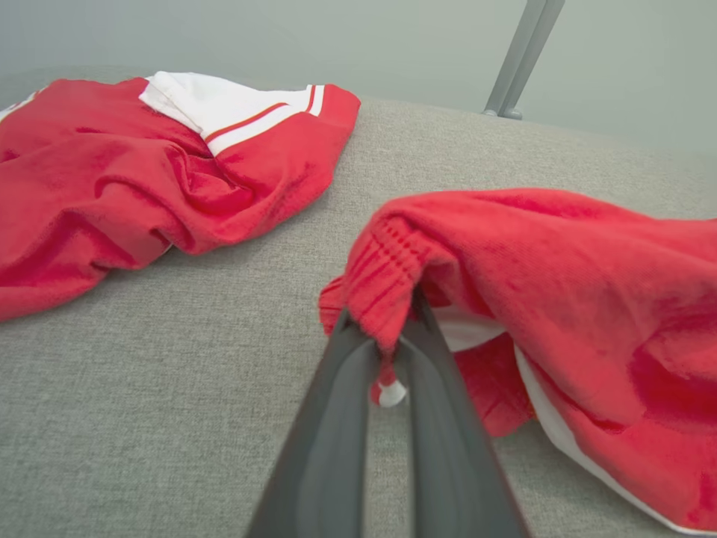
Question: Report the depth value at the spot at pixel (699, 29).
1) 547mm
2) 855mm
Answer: 1

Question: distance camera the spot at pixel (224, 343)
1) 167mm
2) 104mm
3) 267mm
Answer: 1

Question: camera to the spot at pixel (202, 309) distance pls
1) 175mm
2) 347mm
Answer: 1

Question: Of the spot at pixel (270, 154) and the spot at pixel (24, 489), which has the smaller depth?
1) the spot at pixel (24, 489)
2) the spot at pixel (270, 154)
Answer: 1

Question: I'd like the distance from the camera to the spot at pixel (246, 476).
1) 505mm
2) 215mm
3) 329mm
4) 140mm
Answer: 4

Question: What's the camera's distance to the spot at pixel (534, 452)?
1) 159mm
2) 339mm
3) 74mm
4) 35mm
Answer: 1

